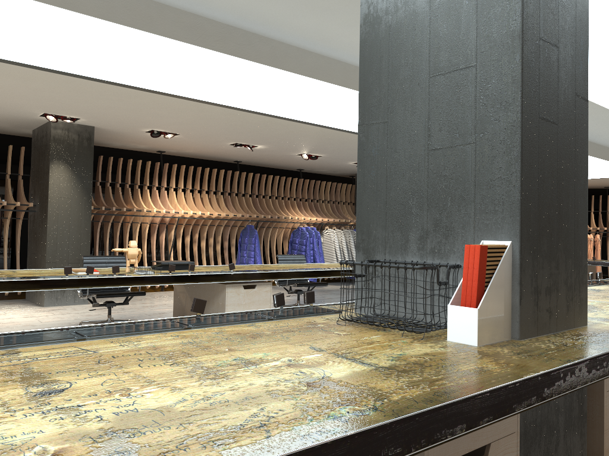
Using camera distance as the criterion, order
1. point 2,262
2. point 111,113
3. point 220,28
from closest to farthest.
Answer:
point 220,28
point 111,113
point 2,262

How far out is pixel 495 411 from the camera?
135 centimetres

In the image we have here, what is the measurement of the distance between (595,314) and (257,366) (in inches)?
83.8

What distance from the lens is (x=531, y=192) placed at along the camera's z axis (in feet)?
6.92

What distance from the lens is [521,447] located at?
6.67 feet

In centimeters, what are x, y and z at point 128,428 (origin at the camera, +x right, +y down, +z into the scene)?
(-34, 41, 103)

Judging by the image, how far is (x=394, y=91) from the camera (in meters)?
2.56

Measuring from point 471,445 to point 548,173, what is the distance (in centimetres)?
114

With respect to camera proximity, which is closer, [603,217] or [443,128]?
[443,128]

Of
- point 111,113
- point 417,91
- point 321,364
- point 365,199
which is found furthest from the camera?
point 111,113

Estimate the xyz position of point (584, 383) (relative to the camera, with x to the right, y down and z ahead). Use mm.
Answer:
(903, 530, 1697)

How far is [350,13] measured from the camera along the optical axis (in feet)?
12.7

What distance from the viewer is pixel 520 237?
205cm

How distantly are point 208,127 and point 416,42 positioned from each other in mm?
6031

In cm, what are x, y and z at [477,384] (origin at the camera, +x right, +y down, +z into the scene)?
(46, 44, 140)

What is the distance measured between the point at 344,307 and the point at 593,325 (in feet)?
3.94

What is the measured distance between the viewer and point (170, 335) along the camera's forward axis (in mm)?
1984

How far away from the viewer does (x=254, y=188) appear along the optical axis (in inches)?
468

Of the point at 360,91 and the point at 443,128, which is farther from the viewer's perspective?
the point at 360,91

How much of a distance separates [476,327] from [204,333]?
3.33 feet

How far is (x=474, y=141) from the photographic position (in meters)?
2.22

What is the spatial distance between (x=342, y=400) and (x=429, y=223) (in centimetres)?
130

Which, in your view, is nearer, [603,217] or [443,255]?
[443,255]
